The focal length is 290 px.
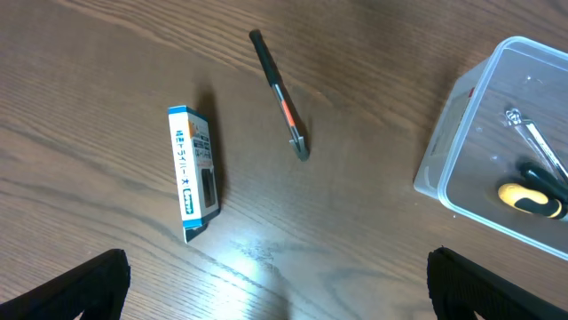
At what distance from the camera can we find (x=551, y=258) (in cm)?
37.1

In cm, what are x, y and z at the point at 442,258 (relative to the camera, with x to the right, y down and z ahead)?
(4.6, 2.9, 8.4)

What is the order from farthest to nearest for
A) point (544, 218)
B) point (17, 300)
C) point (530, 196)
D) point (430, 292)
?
point (544, 218) → point (530, 196) → point (430, 292) → point (17, 300)

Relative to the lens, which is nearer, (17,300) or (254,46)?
(17,300)

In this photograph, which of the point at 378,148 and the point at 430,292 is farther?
the point at 378,148

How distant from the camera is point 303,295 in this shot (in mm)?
380

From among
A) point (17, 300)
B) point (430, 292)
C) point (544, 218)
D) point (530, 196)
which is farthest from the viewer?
point (544, 218)

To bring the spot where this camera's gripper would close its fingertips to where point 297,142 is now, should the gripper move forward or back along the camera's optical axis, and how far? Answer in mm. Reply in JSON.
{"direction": "forward", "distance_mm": 245}

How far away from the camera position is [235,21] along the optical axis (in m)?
0.393

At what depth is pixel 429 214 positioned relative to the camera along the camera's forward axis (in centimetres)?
37.8

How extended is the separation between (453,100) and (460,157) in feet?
0.258

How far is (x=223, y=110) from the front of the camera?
0.390 metres

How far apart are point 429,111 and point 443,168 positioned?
0.389ft

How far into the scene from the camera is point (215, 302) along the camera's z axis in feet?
1.262

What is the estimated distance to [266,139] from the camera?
1.271 ft

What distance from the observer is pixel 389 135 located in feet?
1.253

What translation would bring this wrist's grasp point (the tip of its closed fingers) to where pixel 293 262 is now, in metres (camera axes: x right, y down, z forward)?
(0.011, 0.102, 0.287)

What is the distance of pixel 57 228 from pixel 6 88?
210 mm

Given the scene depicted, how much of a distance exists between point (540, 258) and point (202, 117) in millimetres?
473

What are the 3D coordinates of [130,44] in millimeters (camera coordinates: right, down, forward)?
(-217, -160, 397)

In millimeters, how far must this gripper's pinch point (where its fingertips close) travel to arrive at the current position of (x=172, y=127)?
260

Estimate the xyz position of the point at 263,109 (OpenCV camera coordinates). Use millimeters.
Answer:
(-31, -68, 389)

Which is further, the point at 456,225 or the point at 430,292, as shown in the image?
the point at 456,225

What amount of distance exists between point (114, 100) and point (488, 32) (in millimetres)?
516

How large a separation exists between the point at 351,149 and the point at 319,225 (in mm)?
108

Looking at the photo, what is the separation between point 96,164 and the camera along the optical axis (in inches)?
15.54

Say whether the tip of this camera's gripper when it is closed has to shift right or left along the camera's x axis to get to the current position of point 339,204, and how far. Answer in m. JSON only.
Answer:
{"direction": "right", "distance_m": 0.072}
